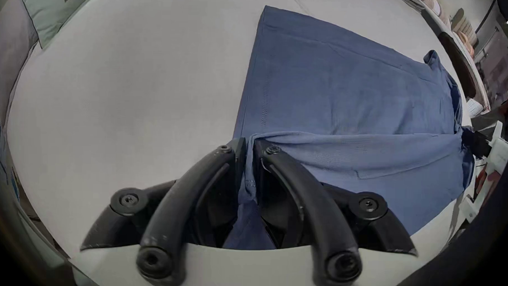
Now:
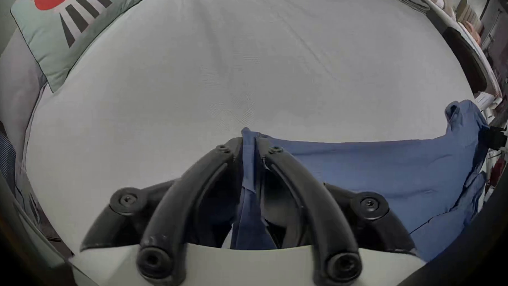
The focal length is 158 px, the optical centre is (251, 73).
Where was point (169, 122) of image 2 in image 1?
[160, 61]
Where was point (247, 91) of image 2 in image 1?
[245, 37]
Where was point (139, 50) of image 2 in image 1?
[136, 3]
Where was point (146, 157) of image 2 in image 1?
[128, 97]
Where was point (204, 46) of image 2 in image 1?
out of view
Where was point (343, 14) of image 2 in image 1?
out of view
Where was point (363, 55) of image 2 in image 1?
[359, 26]
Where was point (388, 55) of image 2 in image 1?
[382, 32]
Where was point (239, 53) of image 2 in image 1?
[238, 6]
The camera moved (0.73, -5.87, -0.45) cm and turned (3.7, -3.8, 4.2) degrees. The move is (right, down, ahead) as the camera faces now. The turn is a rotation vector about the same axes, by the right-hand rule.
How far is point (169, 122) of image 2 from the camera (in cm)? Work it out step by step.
Same point in image 1: (160, 61)
Lens distortion: too large to triangulate
Estimated depth ~ 18.3 cm
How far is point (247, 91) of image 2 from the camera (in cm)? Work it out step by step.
Same point in image 1: (245, 37)
Lens distortion: small
With the camera's turn undone = (245, 37) rotated by (-3.7, 3.8, -4.2) degrees = (253, 48)
Shift in y = 48 - 91 = -43 px
Pixels from centre = 48 - 73 = -25 px
Depth = (focal length * move down - pixels from centre * move ahead) / shift = (158 * (-5.87) - (-25) * (-0.45)) / (-43) = (-927.46 - 11.25) / (-43) = -938.71 / (-43) = 21.8 cm
